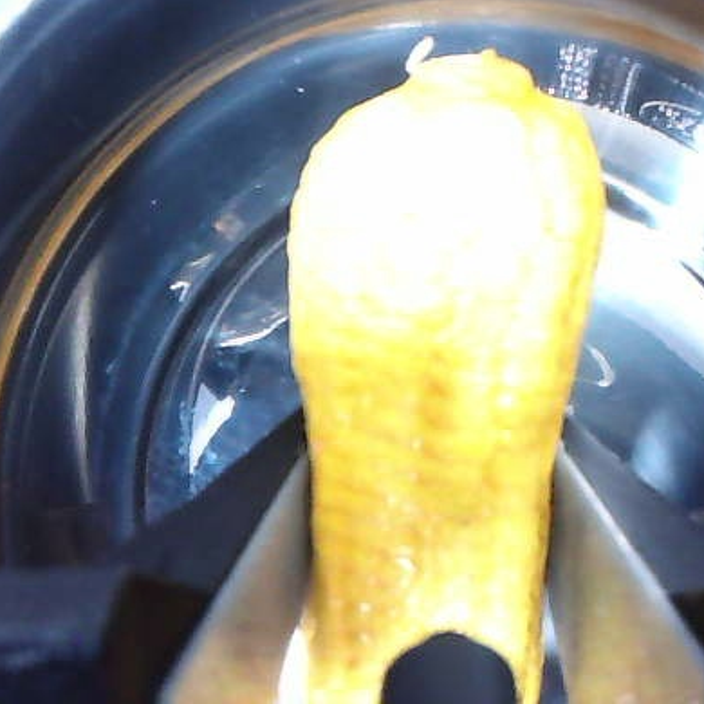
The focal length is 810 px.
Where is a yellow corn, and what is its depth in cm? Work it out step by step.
Pixel: (443, 381)
Edge pixels: (294, 370), (574, 375)
Size in the image = sqrt((574 - 294)^2 + (375 - 370)^2) = 280 px
Real size: about 3.5 cm
Depth = focal length * real size / size in the image = 810 * 3.5 / 280 = 10.1 cm
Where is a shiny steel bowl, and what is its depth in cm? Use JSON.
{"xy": [65, 199], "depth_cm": 16.4}
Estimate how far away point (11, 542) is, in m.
0.168
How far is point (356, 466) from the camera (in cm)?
9.9
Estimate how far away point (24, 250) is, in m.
0.163
